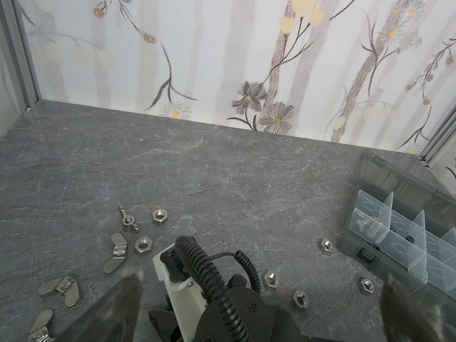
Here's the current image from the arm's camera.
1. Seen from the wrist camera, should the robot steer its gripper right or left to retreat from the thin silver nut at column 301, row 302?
left
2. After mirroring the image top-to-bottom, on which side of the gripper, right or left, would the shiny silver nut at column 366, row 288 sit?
right
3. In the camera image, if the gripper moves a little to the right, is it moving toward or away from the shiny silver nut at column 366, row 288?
toward
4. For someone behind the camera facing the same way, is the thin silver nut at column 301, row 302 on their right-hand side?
yes
